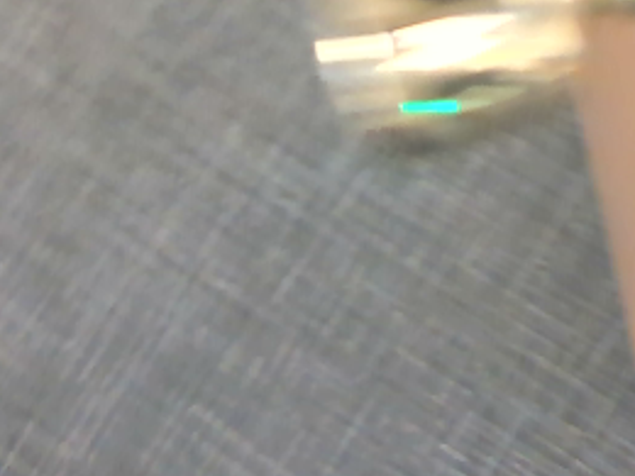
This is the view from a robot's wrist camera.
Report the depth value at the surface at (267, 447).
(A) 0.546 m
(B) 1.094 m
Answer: B
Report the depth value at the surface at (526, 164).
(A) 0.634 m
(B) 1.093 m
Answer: B
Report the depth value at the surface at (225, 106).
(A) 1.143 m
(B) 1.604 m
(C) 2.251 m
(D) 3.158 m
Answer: A
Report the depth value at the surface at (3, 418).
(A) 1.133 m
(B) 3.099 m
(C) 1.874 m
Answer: A
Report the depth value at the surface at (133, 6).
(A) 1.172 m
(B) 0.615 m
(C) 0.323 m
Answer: A
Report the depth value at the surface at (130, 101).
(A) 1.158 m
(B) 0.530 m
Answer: A
